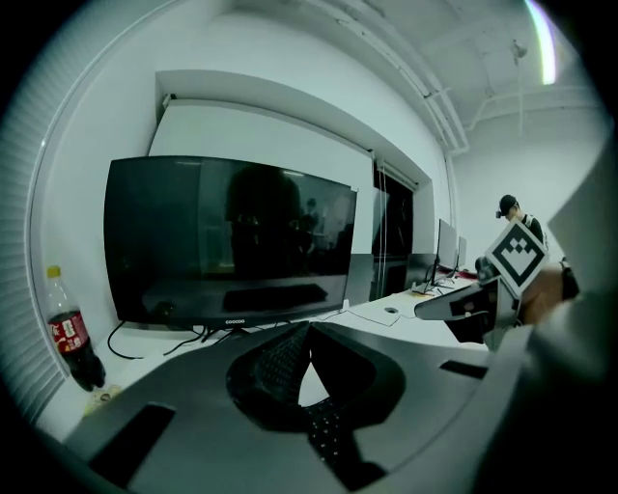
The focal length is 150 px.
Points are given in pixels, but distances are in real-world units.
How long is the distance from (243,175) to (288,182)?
0.312 ft

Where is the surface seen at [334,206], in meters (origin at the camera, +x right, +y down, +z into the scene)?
(0.068, -0.103, 0.360)

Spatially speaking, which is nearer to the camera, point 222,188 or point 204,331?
point 222,188

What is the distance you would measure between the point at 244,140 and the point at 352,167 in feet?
2.13

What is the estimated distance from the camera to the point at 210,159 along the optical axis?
23.2 cm

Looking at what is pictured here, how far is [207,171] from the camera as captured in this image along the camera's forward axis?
23.3cm

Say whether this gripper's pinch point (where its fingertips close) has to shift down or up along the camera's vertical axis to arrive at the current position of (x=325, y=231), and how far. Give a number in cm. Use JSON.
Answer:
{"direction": "up", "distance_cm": 9.4}

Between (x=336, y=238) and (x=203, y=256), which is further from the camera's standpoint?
(x=336, y=238)

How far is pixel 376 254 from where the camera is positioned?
1.15m

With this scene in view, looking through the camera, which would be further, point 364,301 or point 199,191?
point 364,301

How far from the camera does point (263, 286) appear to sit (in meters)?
0.31

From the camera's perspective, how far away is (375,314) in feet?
1.83

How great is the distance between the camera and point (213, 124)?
48.4 cm

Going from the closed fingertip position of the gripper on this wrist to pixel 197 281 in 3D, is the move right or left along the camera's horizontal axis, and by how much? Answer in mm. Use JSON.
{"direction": "left", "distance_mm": 233}

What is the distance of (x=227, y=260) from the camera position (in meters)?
0.27

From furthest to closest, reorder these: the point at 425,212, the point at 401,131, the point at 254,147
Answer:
the point at 425,212
the point at 401,131
the point at 254,147

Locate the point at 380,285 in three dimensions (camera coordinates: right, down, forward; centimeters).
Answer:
(65.1, 33.7, 120.0)

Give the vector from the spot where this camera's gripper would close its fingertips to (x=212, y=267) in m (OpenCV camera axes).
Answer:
(-0.200, -0.012, 0.153)

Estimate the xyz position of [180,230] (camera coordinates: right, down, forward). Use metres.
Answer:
(-0.246, -0.034, 0.227)

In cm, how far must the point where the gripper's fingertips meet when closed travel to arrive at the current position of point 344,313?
53.0

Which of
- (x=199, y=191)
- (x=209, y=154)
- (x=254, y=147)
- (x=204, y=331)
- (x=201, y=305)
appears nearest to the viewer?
(x=199, y=191)

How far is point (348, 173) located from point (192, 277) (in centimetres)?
91.6

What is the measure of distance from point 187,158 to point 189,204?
3.71 inches

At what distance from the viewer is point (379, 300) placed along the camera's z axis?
27.30 inches

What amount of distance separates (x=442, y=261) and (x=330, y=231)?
796 mm

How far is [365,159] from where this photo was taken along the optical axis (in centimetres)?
89.9

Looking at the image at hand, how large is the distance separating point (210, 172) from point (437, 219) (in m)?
1.89
